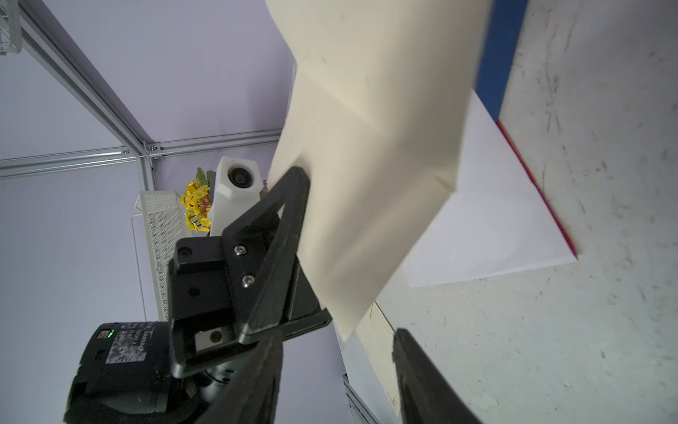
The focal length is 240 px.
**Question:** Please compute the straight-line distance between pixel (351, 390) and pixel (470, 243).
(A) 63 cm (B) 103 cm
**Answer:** A

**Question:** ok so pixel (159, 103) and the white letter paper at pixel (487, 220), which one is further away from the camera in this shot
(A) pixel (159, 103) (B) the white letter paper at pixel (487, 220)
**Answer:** A

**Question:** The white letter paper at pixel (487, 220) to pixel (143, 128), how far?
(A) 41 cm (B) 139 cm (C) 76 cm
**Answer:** C

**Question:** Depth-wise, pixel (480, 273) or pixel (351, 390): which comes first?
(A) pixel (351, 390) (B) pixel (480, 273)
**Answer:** B

